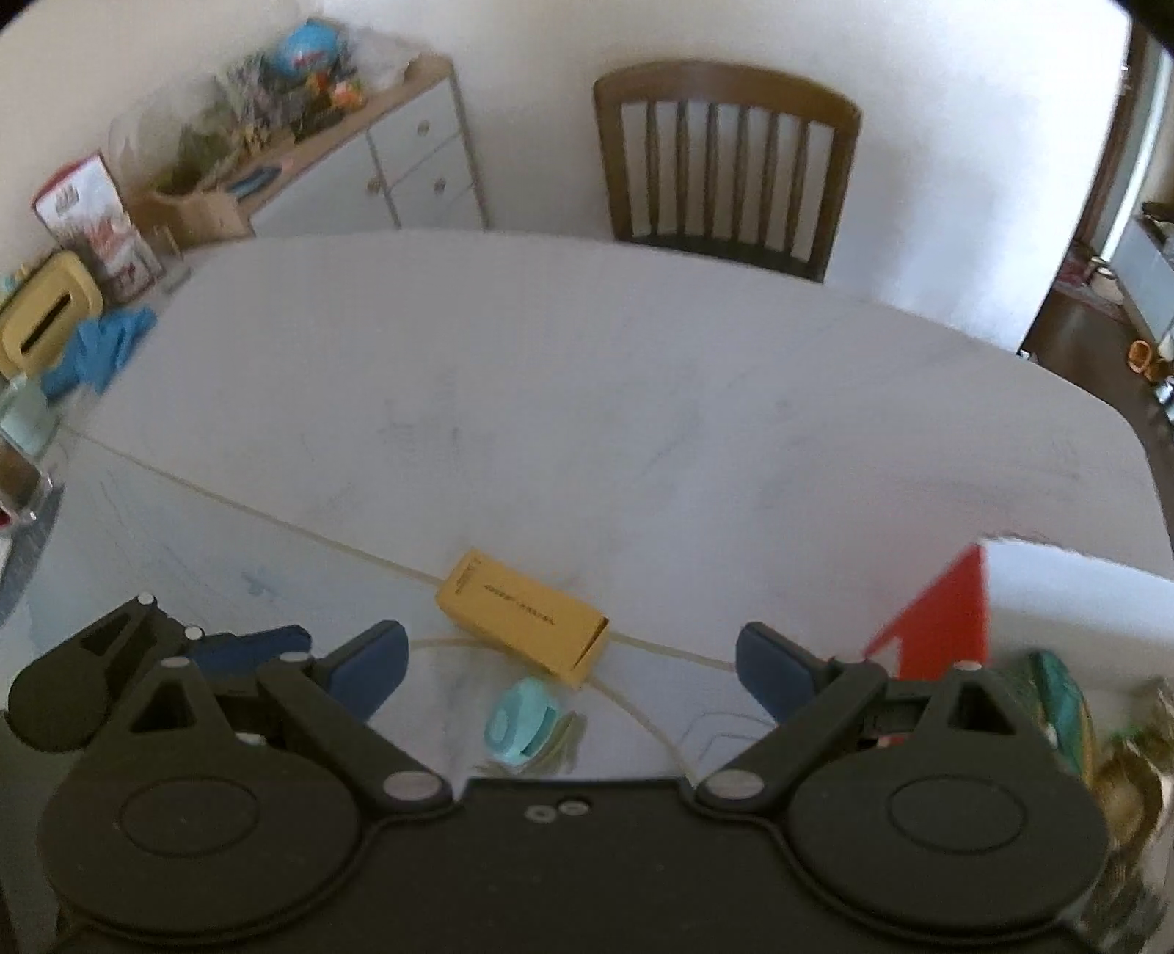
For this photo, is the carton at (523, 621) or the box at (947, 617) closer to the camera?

box

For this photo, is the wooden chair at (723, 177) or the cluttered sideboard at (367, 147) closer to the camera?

cluttered sideboard

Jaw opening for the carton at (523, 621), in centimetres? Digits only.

3.3

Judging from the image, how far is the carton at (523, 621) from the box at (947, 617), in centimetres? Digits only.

16.8

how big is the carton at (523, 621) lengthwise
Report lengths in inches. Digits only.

3.0

